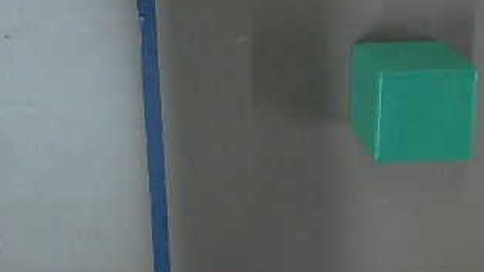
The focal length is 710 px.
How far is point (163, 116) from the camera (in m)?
0.41
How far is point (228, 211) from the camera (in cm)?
42.7
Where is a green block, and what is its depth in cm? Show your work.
Location: (415, 89)
Opposite edges: (351, 101), (477, 101)
Span in pixels = 477 - 351 = 126 px
Physical span ≈ 6.5 cm
Depth = focal length * physical span / span in pixels = 710 * 6.5 / 126 = 36.6 cm
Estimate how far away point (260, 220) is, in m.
0.43
